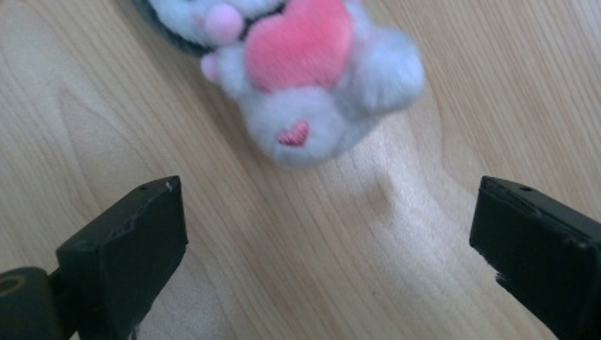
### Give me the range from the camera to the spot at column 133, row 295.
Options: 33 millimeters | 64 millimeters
64 millimeters

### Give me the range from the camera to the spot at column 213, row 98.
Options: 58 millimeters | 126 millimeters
126 millimeters

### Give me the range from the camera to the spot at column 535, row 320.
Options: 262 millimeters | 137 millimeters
137 millimeters

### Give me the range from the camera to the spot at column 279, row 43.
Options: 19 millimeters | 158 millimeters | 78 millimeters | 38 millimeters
78 millimeters

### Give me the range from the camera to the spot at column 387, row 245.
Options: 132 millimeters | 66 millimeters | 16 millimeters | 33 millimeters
132 millimeters

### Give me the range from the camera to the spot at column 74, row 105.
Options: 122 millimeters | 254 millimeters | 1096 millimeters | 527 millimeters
122 millimeters

